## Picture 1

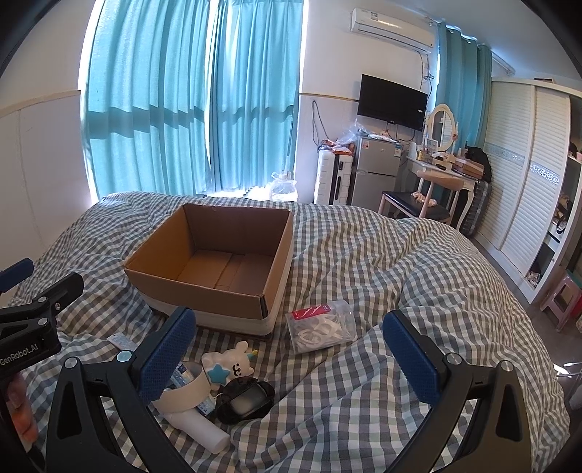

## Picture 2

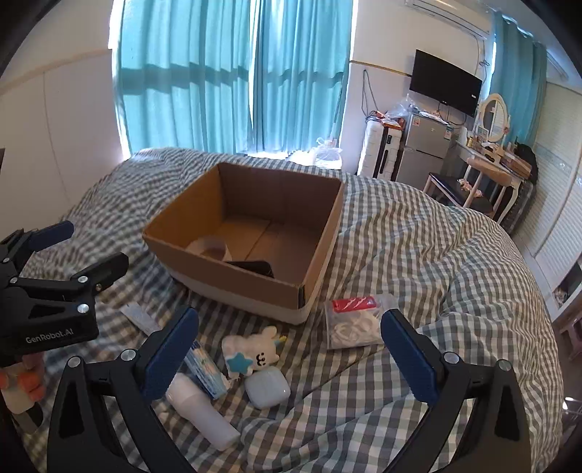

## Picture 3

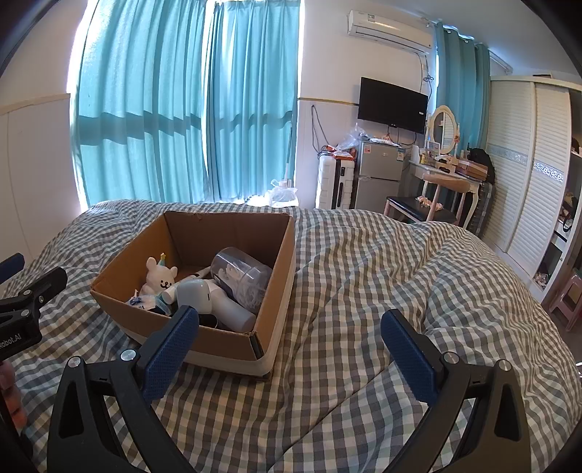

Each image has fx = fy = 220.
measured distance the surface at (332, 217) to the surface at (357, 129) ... 168.3 cm
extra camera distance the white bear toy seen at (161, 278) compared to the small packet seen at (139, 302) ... 4.8 cm
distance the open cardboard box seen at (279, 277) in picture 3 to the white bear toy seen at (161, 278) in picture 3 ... 16.6 cm
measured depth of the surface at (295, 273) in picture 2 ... 32.8 cm
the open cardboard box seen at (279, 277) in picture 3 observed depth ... 22.5 cm
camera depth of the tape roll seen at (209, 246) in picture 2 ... 35.5 cm
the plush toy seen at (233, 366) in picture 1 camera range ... 24.3 cm
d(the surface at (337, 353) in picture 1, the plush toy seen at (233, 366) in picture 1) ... 14.0 cm
